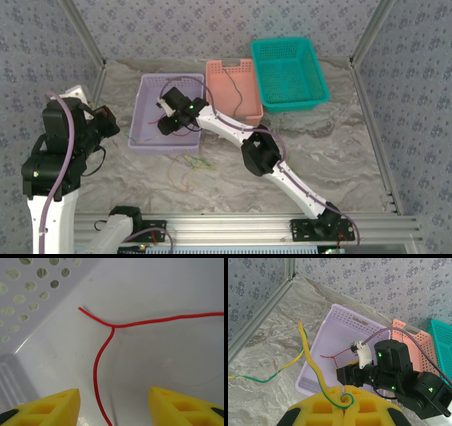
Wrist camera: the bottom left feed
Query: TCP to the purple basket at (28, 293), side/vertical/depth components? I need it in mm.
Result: left 77, then up 60, then forward 60
